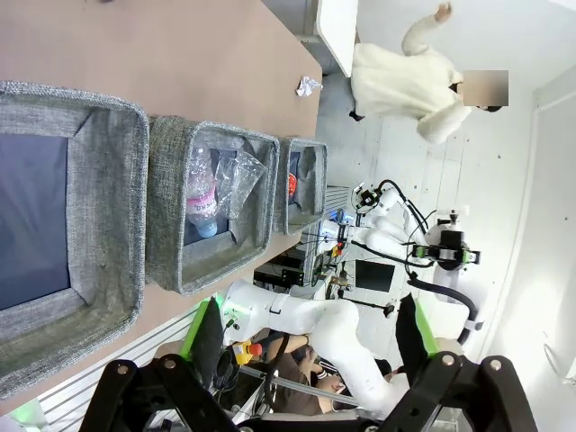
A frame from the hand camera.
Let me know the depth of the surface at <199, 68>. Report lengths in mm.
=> 446 mm
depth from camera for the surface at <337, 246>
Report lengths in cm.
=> 238 cm
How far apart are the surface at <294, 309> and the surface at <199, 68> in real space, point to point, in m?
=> 0.69 m
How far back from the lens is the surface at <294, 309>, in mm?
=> 918 mm
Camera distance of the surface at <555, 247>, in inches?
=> 84 in
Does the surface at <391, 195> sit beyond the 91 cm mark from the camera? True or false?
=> true
